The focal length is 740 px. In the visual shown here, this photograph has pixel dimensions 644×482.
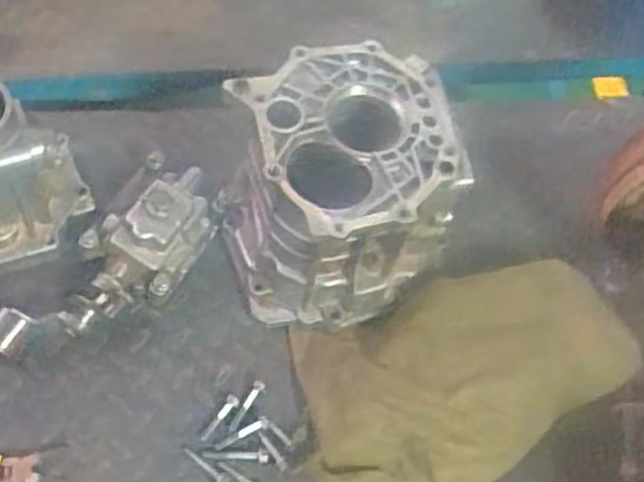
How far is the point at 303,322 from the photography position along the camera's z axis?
68.9 cm

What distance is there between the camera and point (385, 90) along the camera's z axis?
62.4 centimetres

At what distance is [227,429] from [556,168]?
0.439 m

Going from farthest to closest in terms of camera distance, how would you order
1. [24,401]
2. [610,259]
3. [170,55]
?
[170,55], [610,259], [24,401]

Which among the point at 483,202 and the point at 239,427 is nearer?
the point at 239,427

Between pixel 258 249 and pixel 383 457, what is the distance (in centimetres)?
21.0

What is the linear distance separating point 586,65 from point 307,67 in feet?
1.320

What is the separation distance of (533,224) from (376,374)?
9.77 inches

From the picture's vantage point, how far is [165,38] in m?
0.819

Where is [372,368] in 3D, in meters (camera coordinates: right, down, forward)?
(0.045, 0.113, 0.656)

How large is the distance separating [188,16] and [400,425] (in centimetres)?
51.1

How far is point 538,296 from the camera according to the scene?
0.654 meters

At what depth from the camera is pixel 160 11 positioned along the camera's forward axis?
32.89 inches

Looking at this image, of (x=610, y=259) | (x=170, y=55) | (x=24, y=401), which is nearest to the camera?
(x=24, y=401)

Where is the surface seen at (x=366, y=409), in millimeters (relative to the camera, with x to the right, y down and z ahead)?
(37, 143, 633)

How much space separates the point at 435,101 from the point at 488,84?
271 millimetres

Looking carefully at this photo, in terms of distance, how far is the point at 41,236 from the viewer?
674 mm

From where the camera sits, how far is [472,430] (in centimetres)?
63.1

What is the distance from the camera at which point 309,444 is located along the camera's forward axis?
0.632m

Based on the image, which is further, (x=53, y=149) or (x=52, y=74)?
(x=52, y=74)

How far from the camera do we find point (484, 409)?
0.627 m

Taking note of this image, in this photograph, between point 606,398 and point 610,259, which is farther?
point 610,259

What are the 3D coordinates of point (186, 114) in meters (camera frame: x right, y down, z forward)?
(-0.146, -0.136, 0.793)
